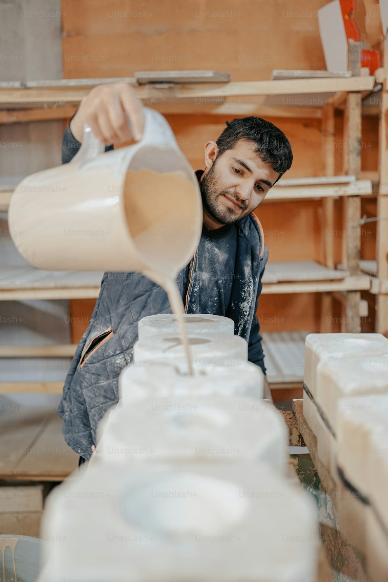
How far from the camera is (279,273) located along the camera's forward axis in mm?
1893

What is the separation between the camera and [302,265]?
2.15m

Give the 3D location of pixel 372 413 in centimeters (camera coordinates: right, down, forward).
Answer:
(22, 15, 56)

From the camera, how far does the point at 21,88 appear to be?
68.6 inches

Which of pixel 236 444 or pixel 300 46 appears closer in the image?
pixel 236 444

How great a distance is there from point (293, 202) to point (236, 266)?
1062mm

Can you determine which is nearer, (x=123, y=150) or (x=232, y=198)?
(x=123, y=150)

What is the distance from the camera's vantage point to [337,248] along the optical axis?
2326mm

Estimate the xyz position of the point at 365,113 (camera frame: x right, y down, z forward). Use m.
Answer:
(0.84, -0.87, 2.19)

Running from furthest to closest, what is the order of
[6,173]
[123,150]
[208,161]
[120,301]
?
[6,173]
[208,161]
[120,301]
[123,150]

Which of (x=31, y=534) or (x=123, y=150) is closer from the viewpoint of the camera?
(x=123, y=150)

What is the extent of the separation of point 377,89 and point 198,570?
1992 millimetres

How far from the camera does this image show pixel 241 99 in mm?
2156

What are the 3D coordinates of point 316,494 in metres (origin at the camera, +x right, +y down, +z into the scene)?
(0.23, 0.38, 0.83)

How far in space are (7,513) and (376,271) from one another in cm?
190

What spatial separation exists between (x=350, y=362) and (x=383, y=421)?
7.4 inches

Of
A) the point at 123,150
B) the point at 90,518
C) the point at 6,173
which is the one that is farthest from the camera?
the point at 6,173

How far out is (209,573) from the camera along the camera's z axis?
32 cm

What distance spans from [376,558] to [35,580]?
46.9 inches

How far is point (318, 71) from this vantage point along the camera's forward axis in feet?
5.57

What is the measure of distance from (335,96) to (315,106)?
21 centimetres

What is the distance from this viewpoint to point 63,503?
14.9 inches

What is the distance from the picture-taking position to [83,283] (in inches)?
72.6
